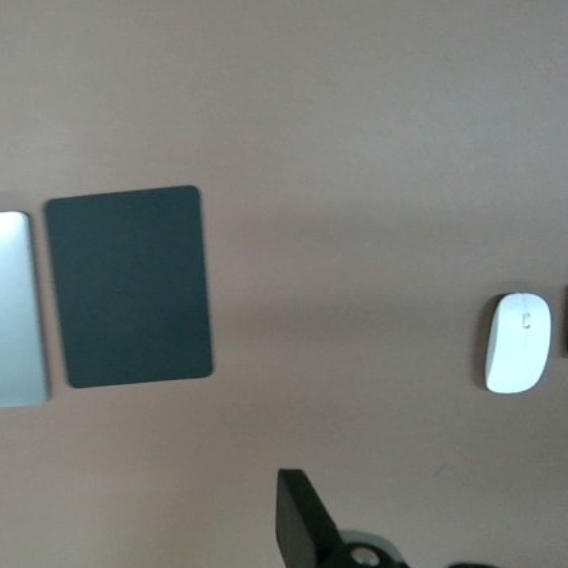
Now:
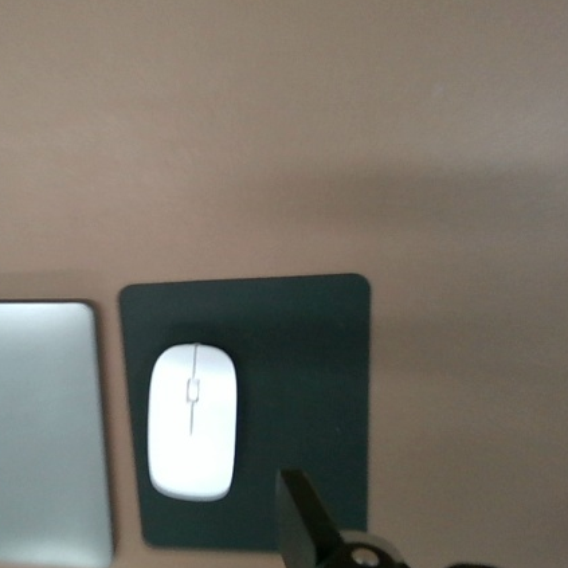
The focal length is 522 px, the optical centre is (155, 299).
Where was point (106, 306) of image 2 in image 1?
[36, 215]
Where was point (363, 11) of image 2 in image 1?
[183, 26]
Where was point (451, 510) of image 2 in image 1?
[263, 339]
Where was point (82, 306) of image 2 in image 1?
[19, 215]
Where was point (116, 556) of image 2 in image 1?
[50, 396]
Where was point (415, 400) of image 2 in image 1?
[235, 267]
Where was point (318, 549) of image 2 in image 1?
on the gripper
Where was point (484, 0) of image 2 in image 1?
[249, 23]
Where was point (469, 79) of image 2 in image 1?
[246, 67]
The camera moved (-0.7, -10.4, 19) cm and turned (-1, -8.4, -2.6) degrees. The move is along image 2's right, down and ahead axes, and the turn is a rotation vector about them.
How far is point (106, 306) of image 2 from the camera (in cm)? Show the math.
Same point in image 1: (36, 215)
Lens distortion: small
With the camera's turn undone = (36, 215) rotated by (1, 8.4, 2.6) degrees = (118, 204)
Disparity in y = 204 - 306 = -102 px
Pixels from centre = 204 - 299 = -95 px
Depth = (focal length * move down - pixels from centre * move ahead) / disparity = (522 * (-10.4) - (-95) * 19) / (-102) = (-5428.8 - (-1805)) / (-102) = -3623.8 / (-102) = 35.5 cm
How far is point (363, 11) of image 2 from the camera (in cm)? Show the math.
Same point in image 1: (183, 26)
Lens distortion: small
With the camera's turn undone = (183, 26) rotated by (1, 8.4, 2.6) degrees = (275, 12)
Disparity in x = 275 - 363 = -88 px
Pixels from centre = 275 - 155 = 120 px
Depth = (focal length * move right - pixels from centre * move ahead) / disparity = (522 * (-0.7) - 120 * 19) / (-88) = (-365.4 - 2280) / (-88) = -2645.4 / (-88) = 30.1 cm
